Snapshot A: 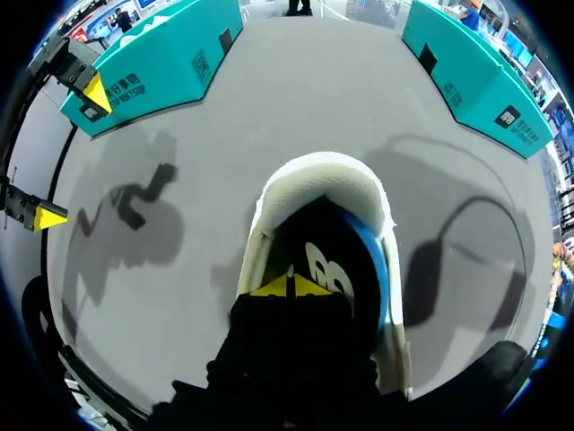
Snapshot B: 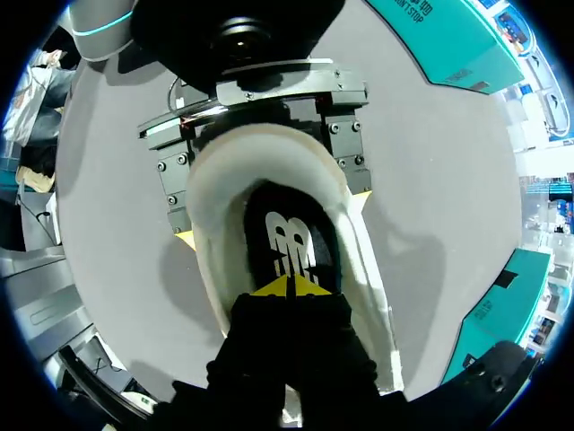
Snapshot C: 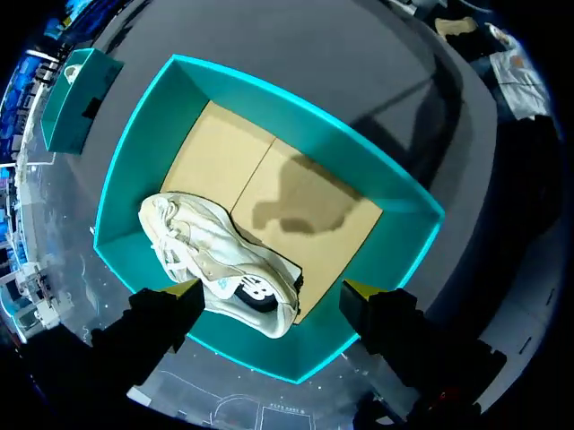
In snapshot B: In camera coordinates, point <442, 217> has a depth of seventeen centimetres.
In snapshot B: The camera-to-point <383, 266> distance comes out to seventeen centimetres.
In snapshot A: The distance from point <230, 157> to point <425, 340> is thirty centimetres.
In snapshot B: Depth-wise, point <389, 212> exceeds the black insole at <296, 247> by five centimetres.
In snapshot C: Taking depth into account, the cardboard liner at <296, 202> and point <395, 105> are twenty-seven centimetres apart.
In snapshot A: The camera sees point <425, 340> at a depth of thirteen centimetres.
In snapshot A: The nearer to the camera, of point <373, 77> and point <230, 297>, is point <230, 297>.
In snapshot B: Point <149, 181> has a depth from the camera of fifteen centimetres.
